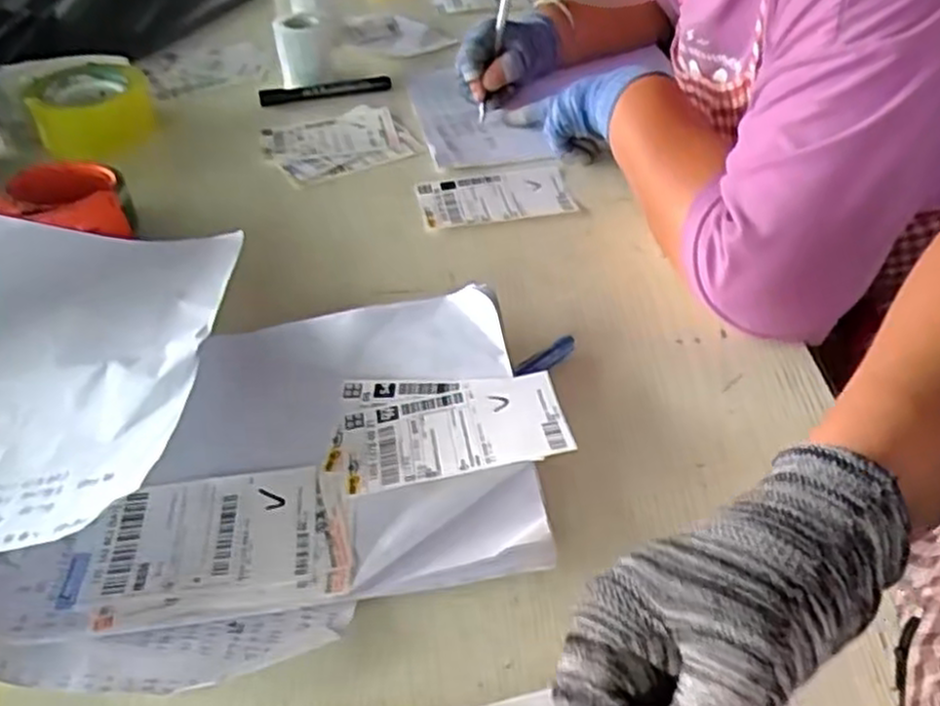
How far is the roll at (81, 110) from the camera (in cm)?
72.0
